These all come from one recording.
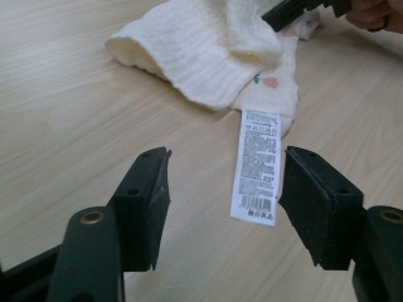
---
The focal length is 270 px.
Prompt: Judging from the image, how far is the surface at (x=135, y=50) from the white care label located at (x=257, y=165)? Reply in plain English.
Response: The segment joining the surface at (x=135, y=50) and the white care label located at (x=257, y=165) has a length of 12.9 cm.

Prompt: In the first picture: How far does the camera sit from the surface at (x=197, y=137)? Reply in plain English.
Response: The image puts the surface at (x=197, y=137) at a depth of 19.3 cm.

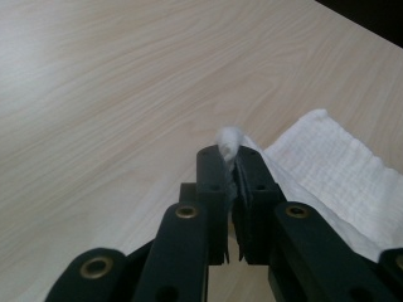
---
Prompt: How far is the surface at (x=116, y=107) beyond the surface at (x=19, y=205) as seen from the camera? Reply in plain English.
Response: Behind the surface at (x=19, y=205), at a greater camera distance, sits the surface at (x=116, y=107), by 7.0 cm.

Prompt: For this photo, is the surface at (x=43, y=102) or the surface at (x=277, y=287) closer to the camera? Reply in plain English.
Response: Between the surface at (x=43, y=102) and the surface at (x=277, y=287), the one more in the foreground is the surface at (x=277, y=287).

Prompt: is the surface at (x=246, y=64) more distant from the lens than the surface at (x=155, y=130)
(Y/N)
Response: Y.

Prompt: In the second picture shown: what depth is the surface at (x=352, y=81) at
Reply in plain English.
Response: The depth of the surface at (x=352, y=81) is 37.6 cm.

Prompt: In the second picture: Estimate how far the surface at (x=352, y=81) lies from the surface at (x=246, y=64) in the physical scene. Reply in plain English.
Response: The distance from the surface at (x=246, y=64) to the surface at (x=352, y=81) is 15.7 cm.

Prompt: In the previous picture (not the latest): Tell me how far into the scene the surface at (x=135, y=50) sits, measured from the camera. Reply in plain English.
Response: Measured from the camera, the surface at (x=135, y=50) is 21.2 cm away.

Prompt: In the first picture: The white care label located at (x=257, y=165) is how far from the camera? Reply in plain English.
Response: The distance between the camera and the white care label located at (x=257, y=165) comes out to 19.0 cm.

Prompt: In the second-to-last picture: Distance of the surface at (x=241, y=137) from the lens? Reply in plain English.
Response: The distance from the camera to the surface at (x=241, y=137) is 20.2 cm.

